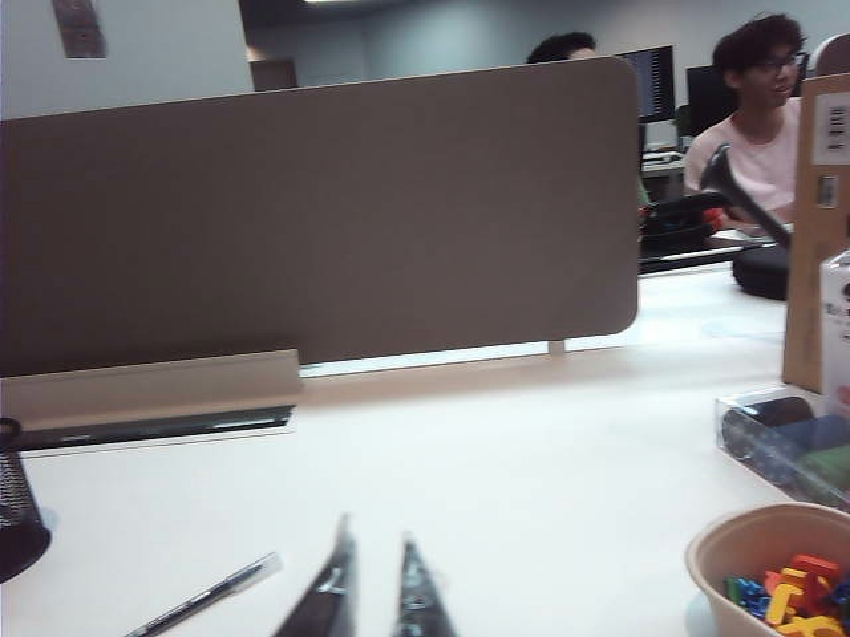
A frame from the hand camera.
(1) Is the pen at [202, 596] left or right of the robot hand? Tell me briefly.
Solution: Should be left.
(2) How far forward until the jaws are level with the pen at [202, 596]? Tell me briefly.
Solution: 17.4 centimeters from the fingertips.
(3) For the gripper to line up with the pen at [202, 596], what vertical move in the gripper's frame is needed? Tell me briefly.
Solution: The pen at [202, 596] is 27.7 centimeters down.
